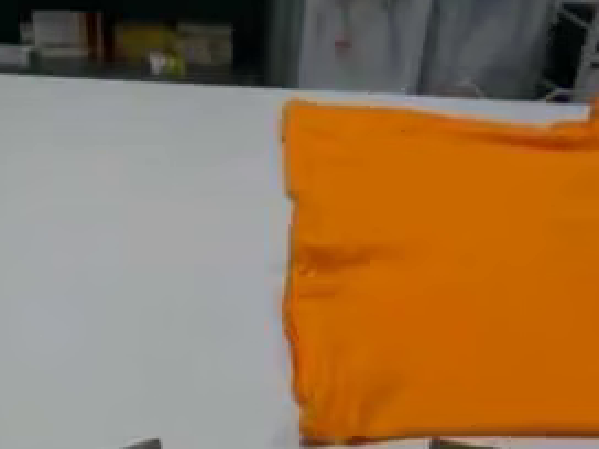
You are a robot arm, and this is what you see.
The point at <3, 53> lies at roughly 71.8 in from the camera.
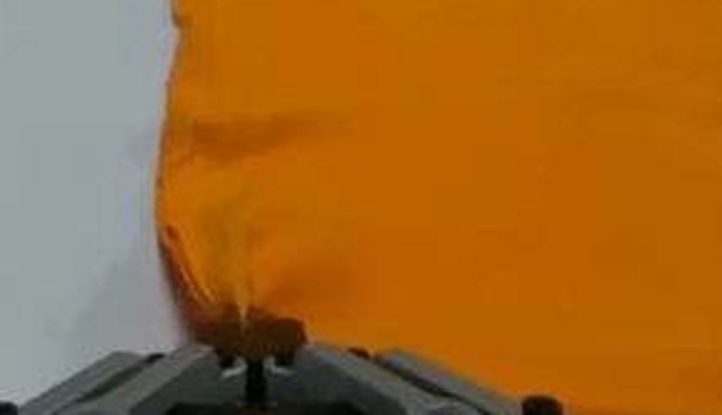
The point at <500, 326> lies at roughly 12.1 in from the camera.
